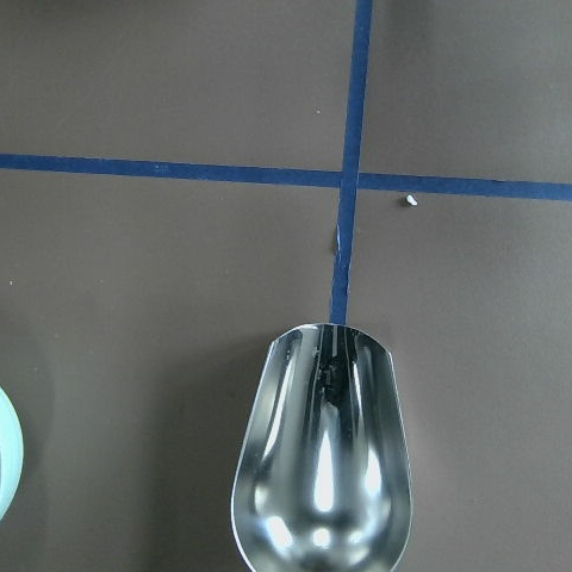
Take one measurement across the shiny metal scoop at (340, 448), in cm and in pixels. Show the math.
Real span ≈ 9.1 cm
Endpoints: (242, 448), (405, 448)
Apparent span = 405 - 242 = 163 px
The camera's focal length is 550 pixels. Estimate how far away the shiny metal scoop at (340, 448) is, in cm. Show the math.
Distance from the camera = focal length * real span / apparent span = 550 * 9.1 / 163 = 30.7 cm
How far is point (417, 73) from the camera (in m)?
0.336
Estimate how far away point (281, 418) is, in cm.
31.6
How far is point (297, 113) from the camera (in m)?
0.343
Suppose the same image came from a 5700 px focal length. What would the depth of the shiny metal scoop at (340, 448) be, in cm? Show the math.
Distance from the camera = focal length * real span / apparent span = 5700 * 9.1 / 163 = 318.2 cm
